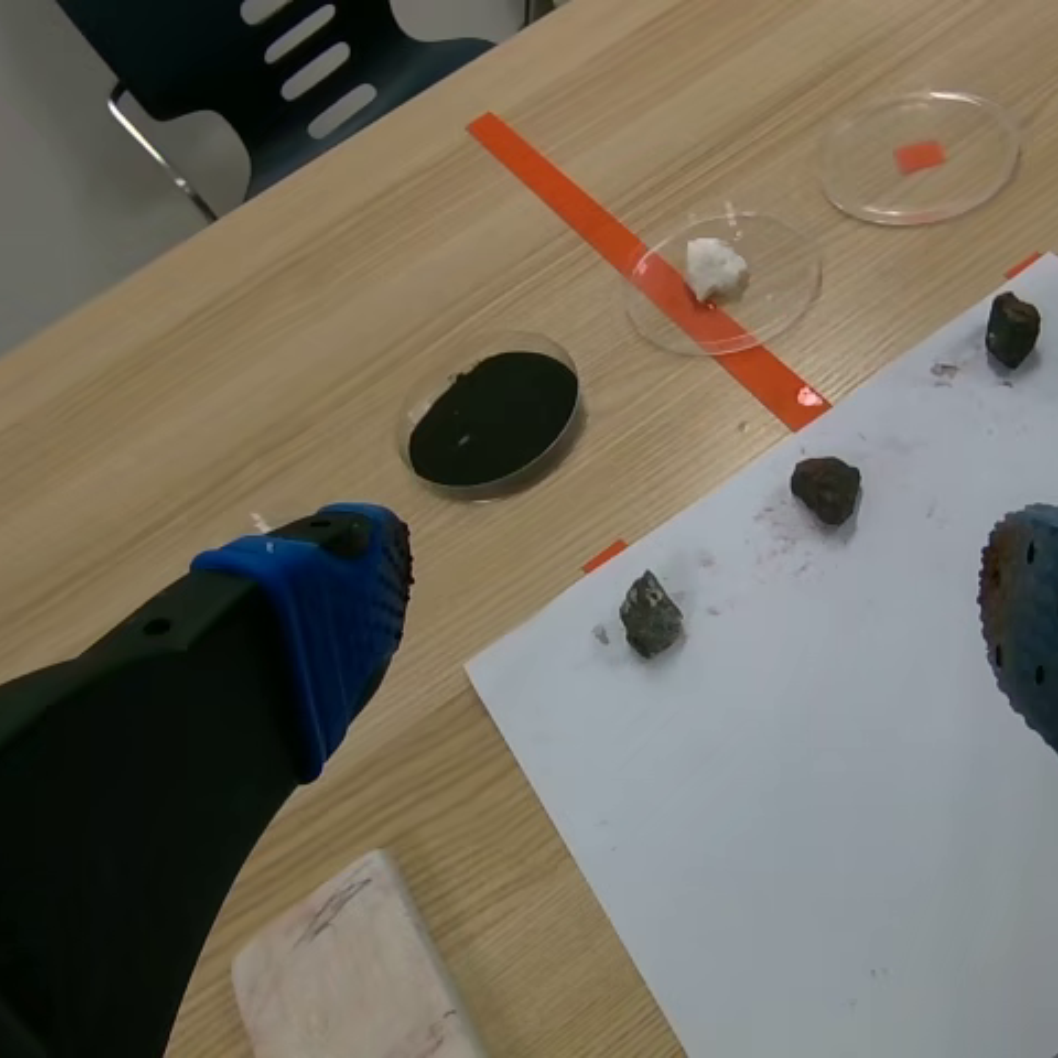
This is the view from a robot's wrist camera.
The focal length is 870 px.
**Question:** Laying a cloth over one half of the frame, left or right, which half leaves the dark brown rock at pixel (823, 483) covered?
**Answer:** Right

**Question:** To centre the dark brown rock in the shot, which way should the camera pan, left or right?
**Answer:** Right

